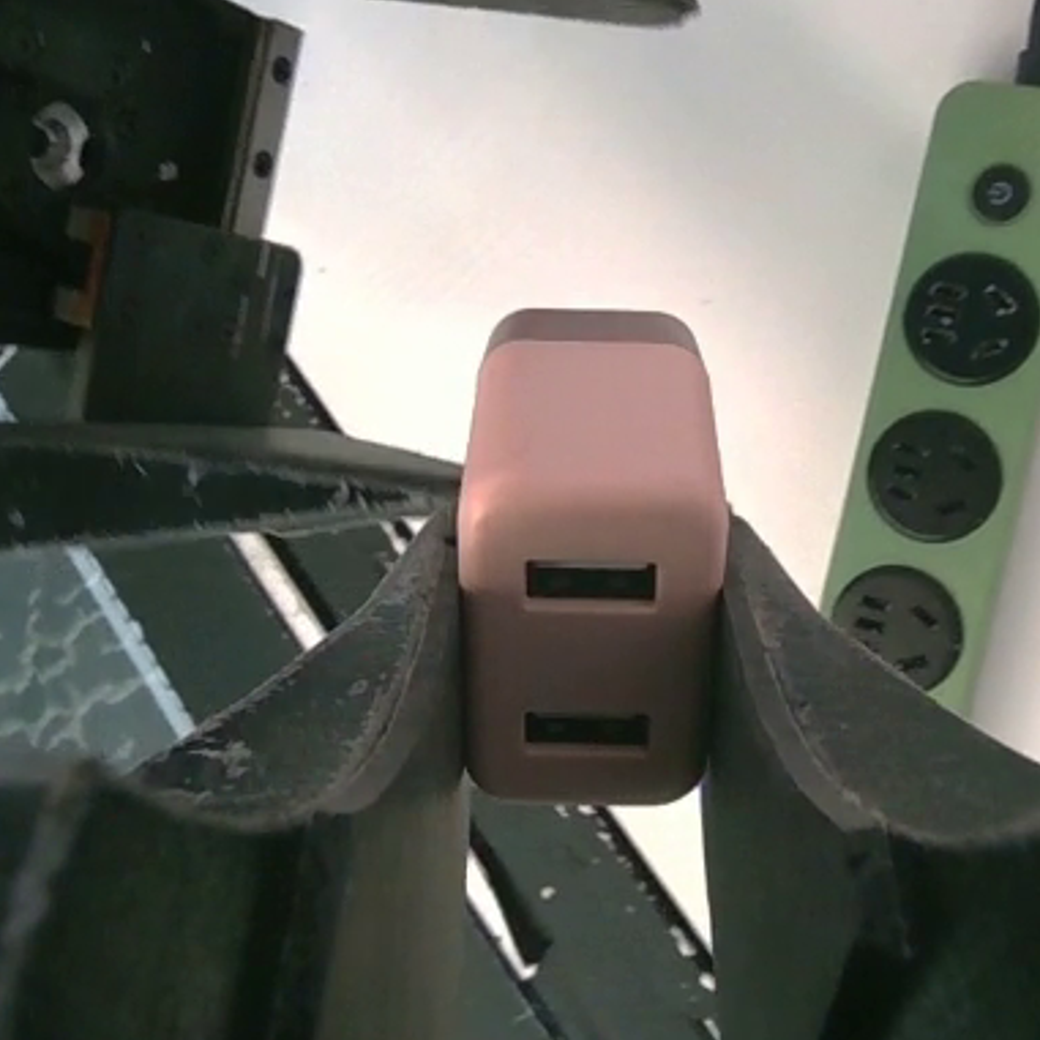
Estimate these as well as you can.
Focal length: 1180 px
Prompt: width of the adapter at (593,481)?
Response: Best guess: 2.5cm.

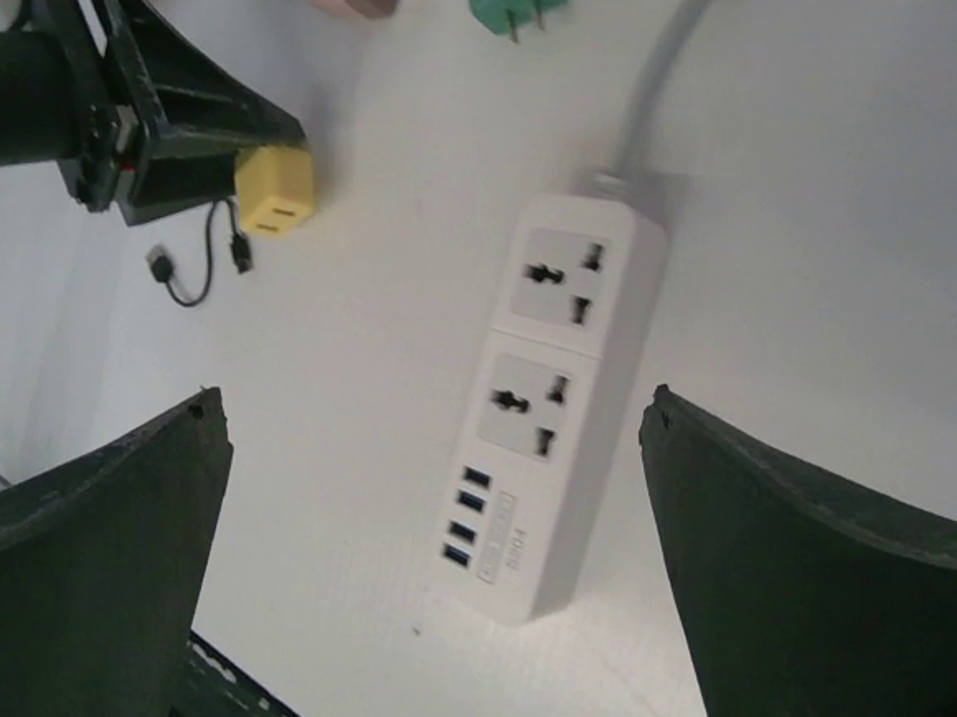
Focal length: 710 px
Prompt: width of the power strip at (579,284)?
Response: Best guess: 5.6cm.

